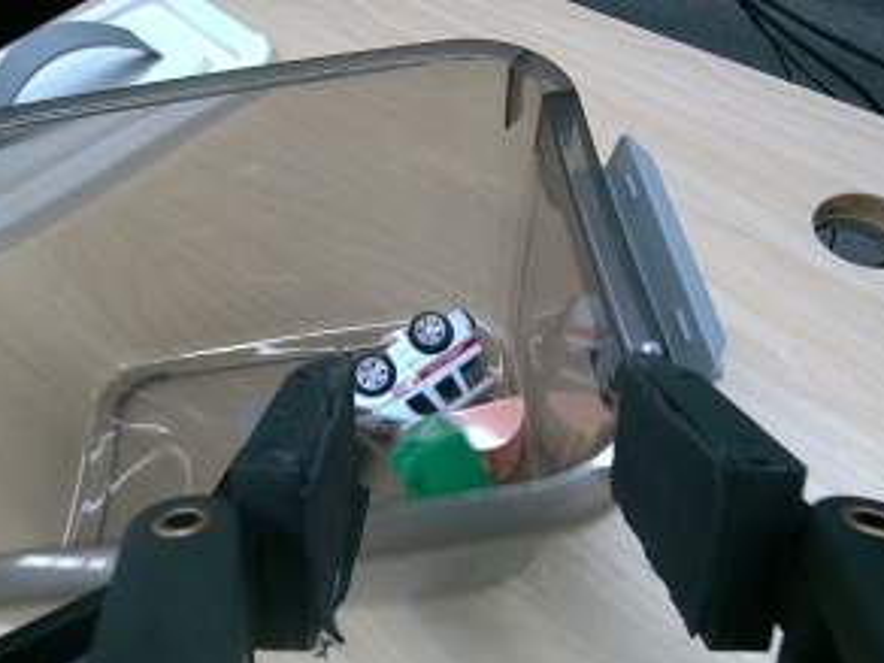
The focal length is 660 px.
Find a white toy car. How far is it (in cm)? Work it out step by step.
Location: (416, 379)
Edge pixels: (403, 336), (429, 413)
Size in pixels = sqrt((429 - 403)**2 + (413 - 336)**2) = 81 px
Physical size ~ 3.1 cm
Distance = focal length * physical size / size in pixels = 660 * 3.1 / 81 = 25.3 cm
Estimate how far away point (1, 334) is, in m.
0.262
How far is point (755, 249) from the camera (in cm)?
32.1
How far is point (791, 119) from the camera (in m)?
0.367
